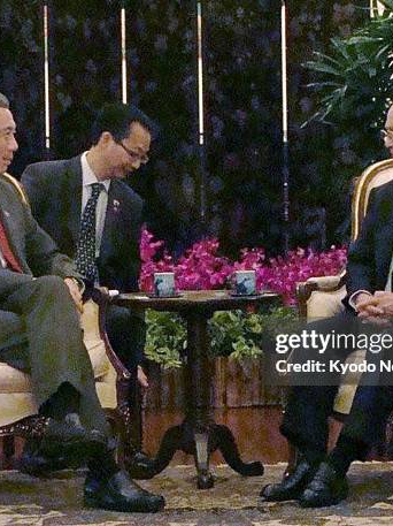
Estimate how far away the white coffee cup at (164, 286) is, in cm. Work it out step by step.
Opposite edges: (164, 272), (164, 297)
True size ≈ 8.3 cm
Size in pixels = 297 - 272 = 25 px
Focal length ≈ 2630 px
Depth = focal length * true size / size in pixels = 2630 * 8.3 / 25 = 873.2 cm
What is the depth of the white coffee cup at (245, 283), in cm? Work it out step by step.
Opposite edges: (244, 270), (244, 296)
True size ≈ 8.5 cm
Size in pixels = 296 - 270 = 26 px
Depth = focal length * true size / size in pixels = 2630 * 8.5 / 26 = 859.8 cm
